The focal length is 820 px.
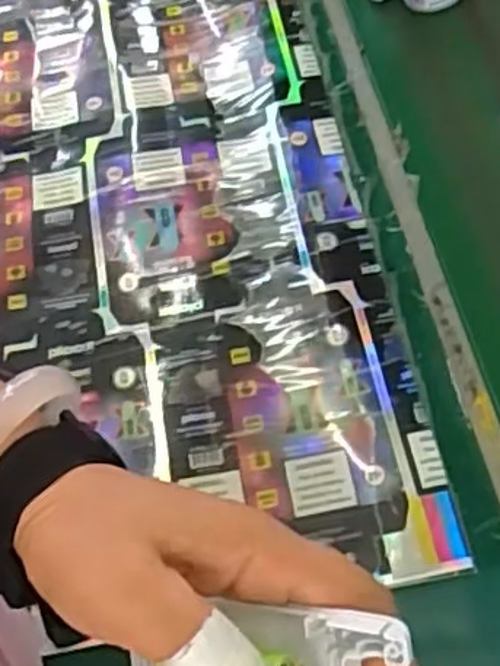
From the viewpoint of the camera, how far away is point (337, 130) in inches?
25.19

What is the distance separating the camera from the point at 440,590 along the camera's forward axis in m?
0.505

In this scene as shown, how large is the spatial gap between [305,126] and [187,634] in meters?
0.480

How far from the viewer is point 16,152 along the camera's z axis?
0.658 m

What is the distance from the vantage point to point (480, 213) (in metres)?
0.663

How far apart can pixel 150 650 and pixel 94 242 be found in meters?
0.414

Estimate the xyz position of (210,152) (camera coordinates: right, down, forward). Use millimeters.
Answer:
(-31, -146, 642)

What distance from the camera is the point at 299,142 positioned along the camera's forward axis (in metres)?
0.639

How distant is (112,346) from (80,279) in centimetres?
6.1

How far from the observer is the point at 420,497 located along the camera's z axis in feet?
1.717

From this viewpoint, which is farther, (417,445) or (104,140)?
(104,140)

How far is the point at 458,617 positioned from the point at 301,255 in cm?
25.2

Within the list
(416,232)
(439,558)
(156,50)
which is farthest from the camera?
(156,50)

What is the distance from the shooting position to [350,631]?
248mm

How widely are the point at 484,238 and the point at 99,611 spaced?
0.498 metres

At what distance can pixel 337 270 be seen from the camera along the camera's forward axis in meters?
0.591

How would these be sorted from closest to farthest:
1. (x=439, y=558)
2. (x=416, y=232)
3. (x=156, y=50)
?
(x=439, y=558)
(x=416, y=232)
(x=156, y=50)

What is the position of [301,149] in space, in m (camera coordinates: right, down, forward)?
(0.040, -0.147, 0.637)

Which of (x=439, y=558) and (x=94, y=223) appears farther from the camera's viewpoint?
(x=94, y=223)

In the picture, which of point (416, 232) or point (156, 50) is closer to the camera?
point (416, 232)

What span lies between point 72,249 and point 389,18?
0.361 metres

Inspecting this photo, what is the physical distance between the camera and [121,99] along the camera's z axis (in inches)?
26.42

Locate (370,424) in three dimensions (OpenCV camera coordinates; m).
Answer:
(0.078, 0.056, 0.545)
